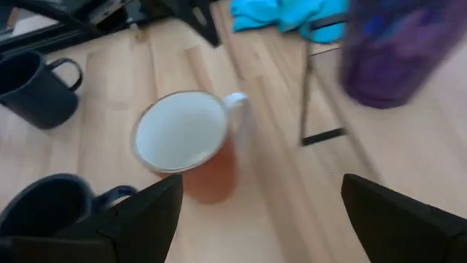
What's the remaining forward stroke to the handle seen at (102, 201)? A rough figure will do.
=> 5in
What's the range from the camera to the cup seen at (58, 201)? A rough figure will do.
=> 12in
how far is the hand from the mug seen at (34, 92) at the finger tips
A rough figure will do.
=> 17in
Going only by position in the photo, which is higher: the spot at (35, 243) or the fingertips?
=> the fingertips
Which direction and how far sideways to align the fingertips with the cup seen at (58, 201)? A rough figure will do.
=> left by 9in
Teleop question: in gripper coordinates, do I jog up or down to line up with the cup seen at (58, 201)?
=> down
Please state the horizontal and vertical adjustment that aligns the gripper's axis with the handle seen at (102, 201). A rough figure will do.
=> left by 6in / down by 4in
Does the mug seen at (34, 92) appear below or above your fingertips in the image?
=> above
